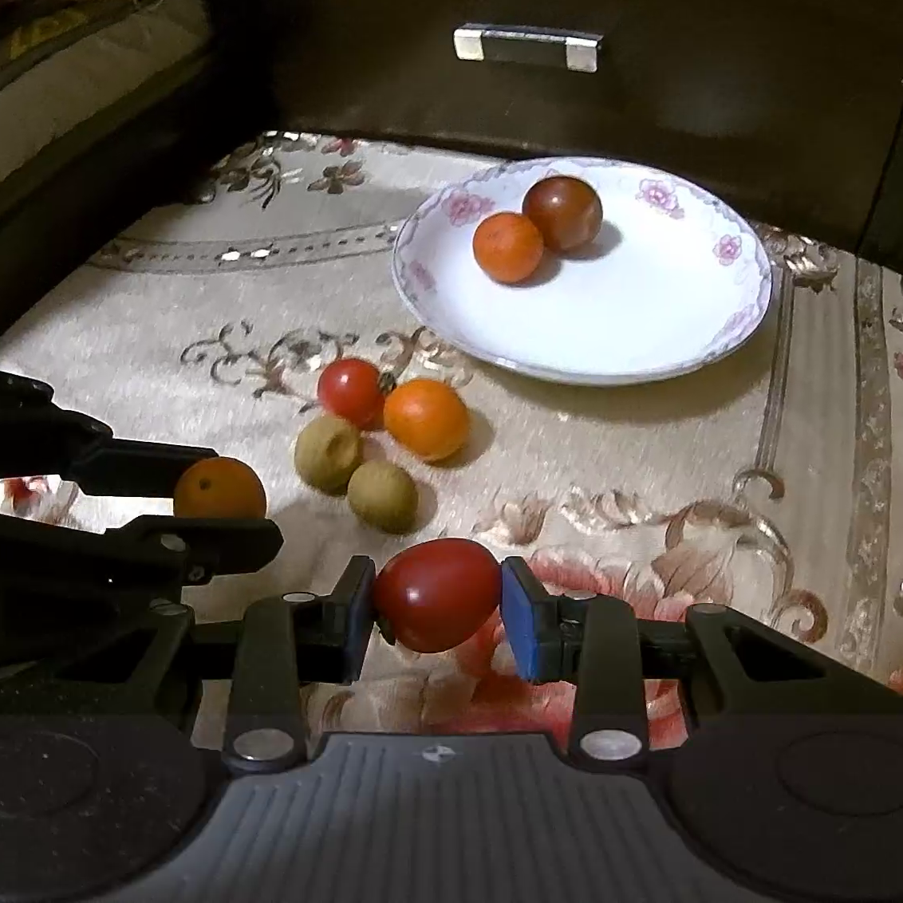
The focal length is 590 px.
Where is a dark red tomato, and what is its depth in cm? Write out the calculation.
Location: (435, 591)
Opposite edges: (390, 624), (492, 556)
Size in the image = √((492 − 390)² + (624 − 556)²) = 123 px
Physical size ≈ 2.9 cm
Distance from the camera = focal length × physical size / size in the image = 590 × 2.9 / 123 = 13.9 cm
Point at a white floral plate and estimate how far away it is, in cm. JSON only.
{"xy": [670, 289], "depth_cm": 27.5}
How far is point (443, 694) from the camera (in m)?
0.175
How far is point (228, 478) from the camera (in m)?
0.171
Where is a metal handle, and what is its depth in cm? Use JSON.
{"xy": [510, 44], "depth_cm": 29.3}
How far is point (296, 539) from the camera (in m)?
0.217
